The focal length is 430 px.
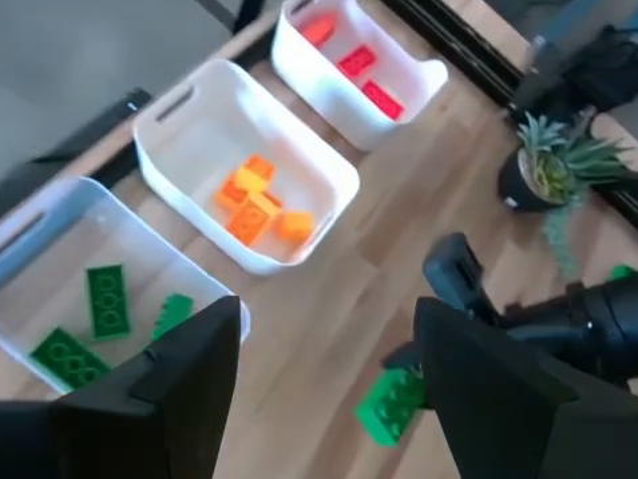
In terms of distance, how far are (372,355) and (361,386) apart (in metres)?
0.036

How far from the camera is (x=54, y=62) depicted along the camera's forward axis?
131.8 cm

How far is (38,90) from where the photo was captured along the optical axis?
126.9 centimetres

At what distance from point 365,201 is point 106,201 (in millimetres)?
299

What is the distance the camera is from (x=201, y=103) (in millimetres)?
469

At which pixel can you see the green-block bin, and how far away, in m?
(80,300), 0.383 m

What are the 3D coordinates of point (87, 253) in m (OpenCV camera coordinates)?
(-0.219, 0.013, 0.397)

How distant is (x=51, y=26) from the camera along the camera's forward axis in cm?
135.3

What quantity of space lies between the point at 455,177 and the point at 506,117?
0.171 meters

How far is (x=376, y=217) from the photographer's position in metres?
0.542

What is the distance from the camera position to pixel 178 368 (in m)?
0.066

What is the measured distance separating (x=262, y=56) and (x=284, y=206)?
206mm

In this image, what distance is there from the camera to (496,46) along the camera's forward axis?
2.428 feet

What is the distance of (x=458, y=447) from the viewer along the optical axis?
0.288 ft

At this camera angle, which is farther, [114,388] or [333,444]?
[333,444]

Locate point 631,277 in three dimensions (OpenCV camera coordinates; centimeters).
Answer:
(18.4, 2.2, 26.2)

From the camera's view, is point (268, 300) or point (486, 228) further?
point (486, 228)
